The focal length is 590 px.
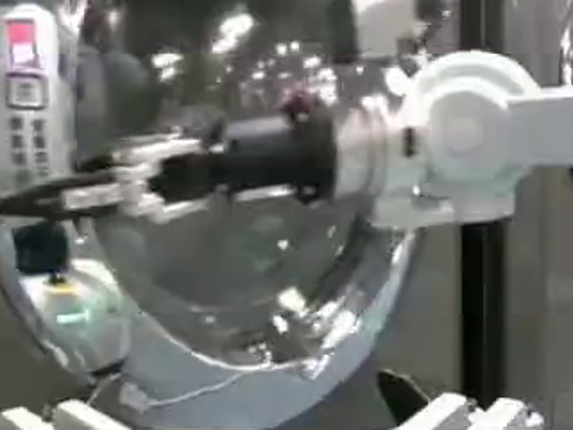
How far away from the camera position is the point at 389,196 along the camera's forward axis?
1.249 ft

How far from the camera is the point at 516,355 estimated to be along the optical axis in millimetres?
834

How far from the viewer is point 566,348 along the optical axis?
0.865 m

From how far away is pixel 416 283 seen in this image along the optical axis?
76.7cm

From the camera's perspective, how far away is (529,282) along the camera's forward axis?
825 millimetres

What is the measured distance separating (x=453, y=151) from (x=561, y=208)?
530 mm

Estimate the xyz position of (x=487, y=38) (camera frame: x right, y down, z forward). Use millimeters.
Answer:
(251, -221, 785)

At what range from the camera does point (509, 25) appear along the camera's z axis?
2.543 feet

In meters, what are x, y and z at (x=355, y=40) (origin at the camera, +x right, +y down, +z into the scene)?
(0.039, -0.101, 0.354)

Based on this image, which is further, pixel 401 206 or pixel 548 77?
pixel 548 77

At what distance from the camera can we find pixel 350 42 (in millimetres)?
360

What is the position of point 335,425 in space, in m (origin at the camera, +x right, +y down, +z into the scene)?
(0.058, 0.256, 0.717)

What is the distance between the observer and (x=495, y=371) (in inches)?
33.09

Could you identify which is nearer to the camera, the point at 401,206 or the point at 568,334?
the point at 401,206

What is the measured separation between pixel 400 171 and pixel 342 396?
0.429 metres

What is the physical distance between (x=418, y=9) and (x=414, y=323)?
1.656 feet

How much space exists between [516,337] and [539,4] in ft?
1.416

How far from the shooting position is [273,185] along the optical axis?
35.4cm

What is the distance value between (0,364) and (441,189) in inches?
16.31

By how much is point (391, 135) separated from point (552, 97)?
9.4 centimetres
